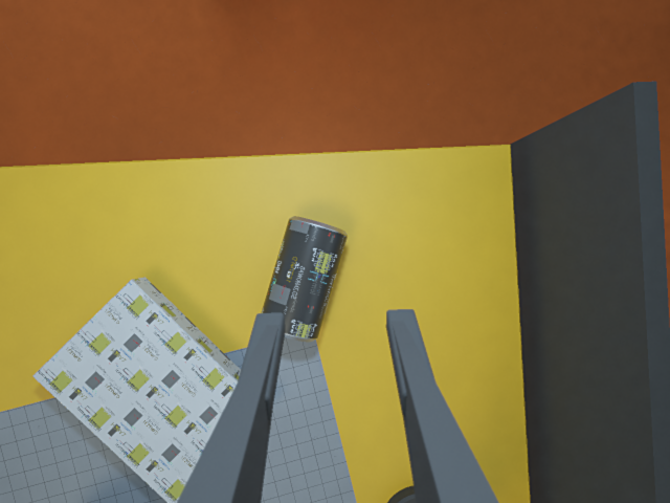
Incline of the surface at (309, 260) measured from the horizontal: 0°
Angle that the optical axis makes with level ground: 86°
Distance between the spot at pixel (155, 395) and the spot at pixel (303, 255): 210 millimeters
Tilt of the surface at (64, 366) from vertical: 90°
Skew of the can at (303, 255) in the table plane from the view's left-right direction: 74°
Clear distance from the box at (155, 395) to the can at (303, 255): 57 millimeters
